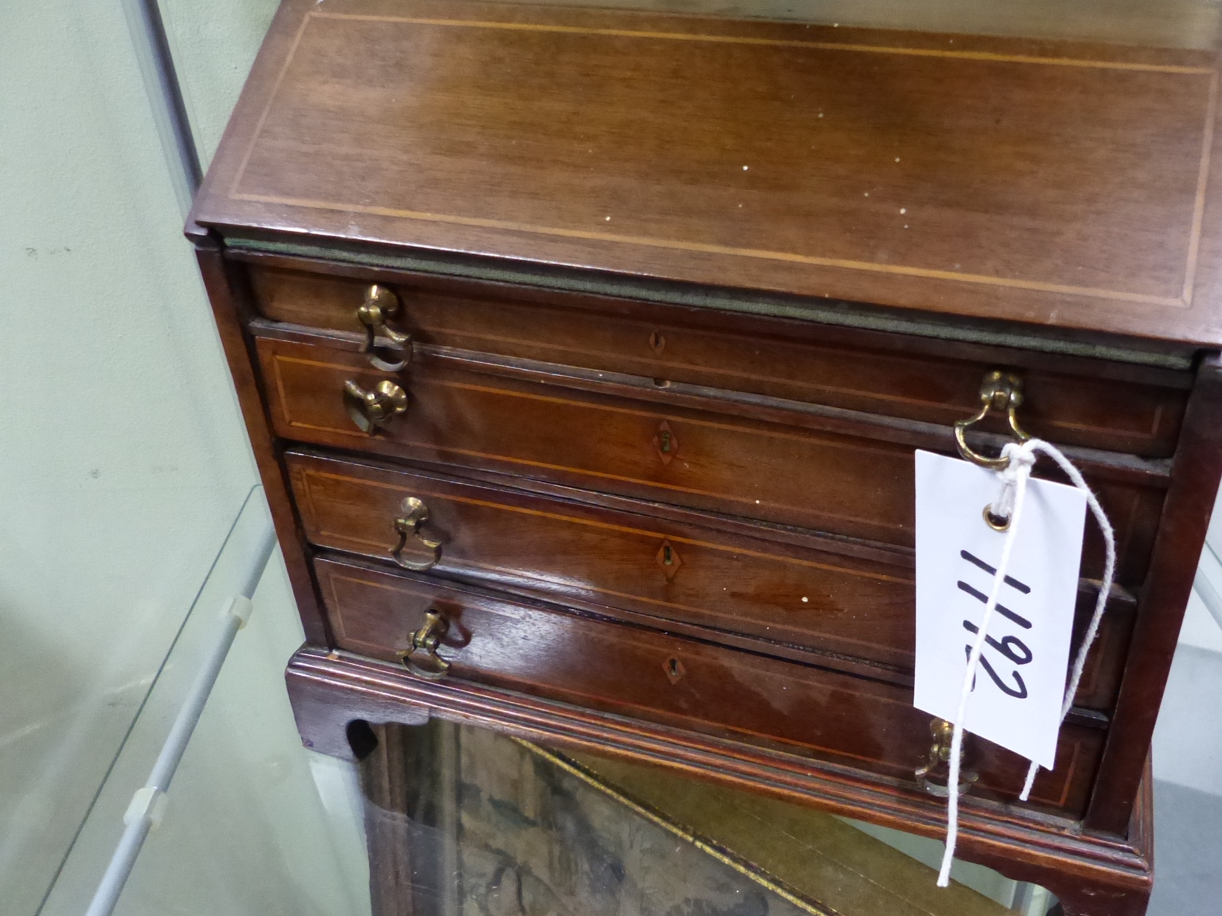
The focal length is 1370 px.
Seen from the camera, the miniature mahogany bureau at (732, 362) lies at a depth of 37.8 centimeters.
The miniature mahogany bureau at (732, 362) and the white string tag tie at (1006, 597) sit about 9.9 centimeters from each other.
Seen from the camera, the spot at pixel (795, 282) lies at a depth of 35.5 centimeters.
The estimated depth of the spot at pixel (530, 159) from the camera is 38.8 centimeters.
